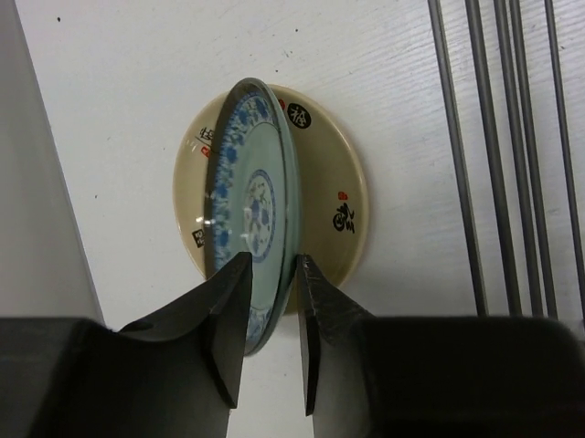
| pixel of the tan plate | (331, 196) |
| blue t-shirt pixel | blue t-shirt not visible |
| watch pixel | no watch in view |
